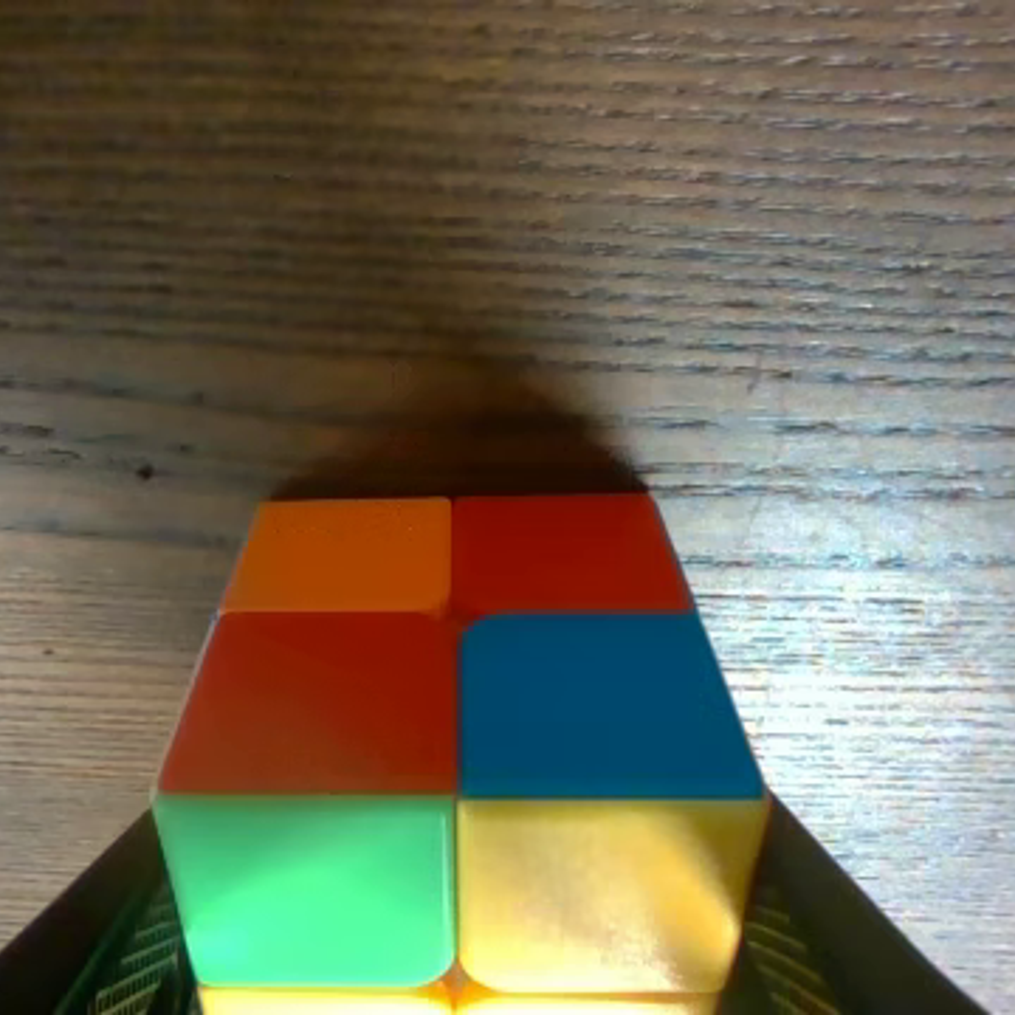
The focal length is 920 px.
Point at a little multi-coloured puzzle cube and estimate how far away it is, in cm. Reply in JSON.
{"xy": [463, 793], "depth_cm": 7.0}
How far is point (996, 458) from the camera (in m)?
0.111
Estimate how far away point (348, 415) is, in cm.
11.1
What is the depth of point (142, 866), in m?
0.074
